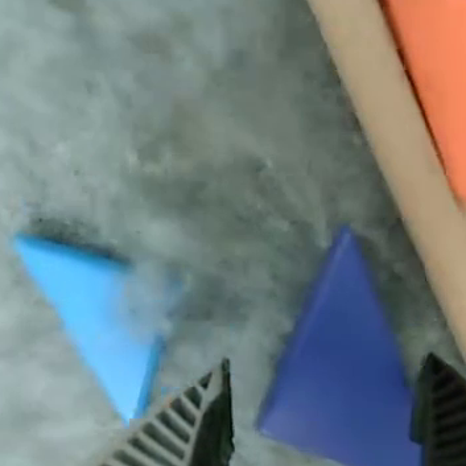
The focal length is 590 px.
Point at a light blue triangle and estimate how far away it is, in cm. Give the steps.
Location: (94, 322)
Edge pixels: (67, 333), (126, 297)
Size in the image = sqrt((126 - 67)^2 + (333 - 297)^2) = 69 px
True size ≈ 1.4 cm
Distance = focal length * true size / size in the image = 590 * 1.4 / 69 = 12.0 cm
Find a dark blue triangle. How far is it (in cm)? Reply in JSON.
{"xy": [346, 368], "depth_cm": 12.4}
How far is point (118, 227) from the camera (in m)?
0.127
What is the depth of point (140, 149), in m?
0.123
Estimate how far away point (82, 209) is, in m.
0.126
